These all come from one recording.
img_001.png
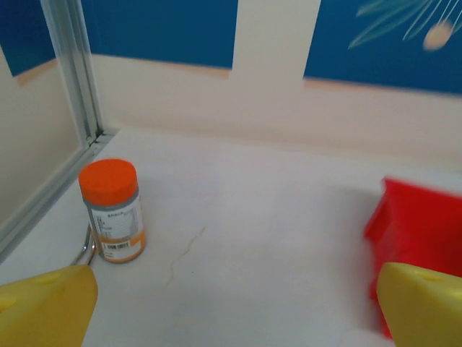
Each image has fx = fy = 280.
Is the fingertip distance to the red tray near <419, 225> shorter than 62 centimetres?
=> yes
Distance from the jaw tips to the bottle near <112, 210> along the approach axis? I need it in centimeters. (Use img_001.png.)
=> 15.7 centimetres.
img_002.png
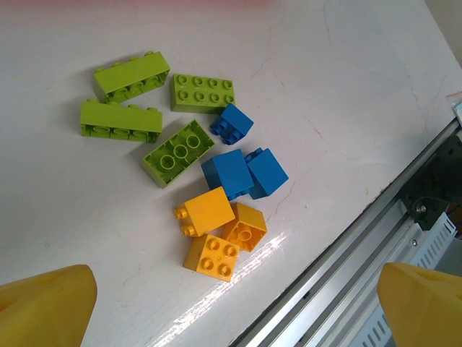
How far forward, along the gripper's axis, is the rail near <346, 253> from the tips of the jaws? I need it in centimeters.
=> Something like 20.1 centimetres.
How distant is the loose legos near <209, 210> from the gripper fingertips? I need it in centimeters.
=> My estimate: 15.4 centimetres.
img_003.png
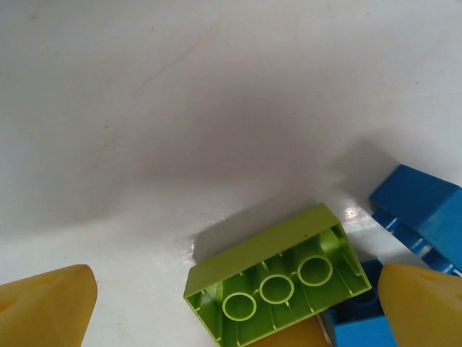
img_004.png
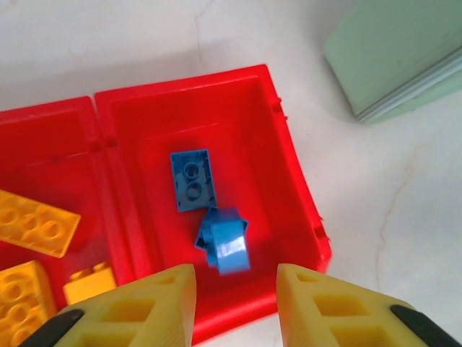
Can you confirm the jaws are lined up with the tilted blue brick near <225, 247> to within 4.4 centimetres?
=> no
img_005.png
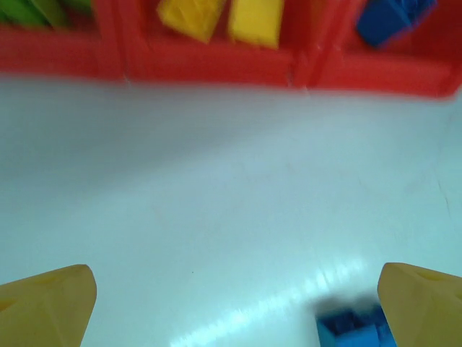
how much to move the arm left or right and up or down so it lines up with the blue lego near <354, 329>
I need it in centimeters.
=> The offset is 8.7 centimetres right and 11.8 centimetres down.
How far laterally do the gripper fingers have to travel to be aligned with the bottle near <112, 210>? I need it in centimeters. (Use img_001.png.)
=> Around 11.6 centimetres left.
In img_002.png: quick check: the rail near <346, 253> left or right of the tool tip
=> Right, that's it.
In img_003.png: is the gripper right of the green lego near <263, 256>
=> no
